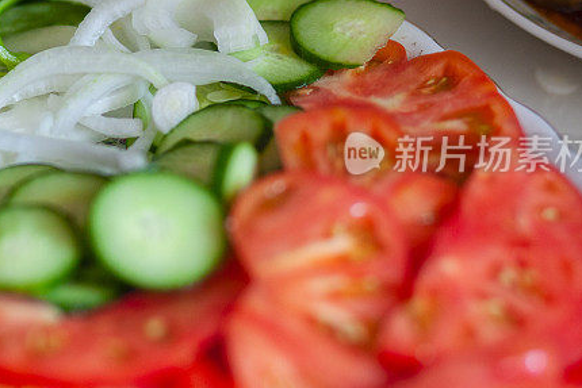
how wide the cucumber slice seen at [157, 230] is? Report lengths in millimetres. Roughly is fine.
Approx. 37 millimeters
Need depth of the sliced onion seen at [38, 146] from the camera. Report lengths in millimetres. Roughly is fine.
Approx. 445 millimeters
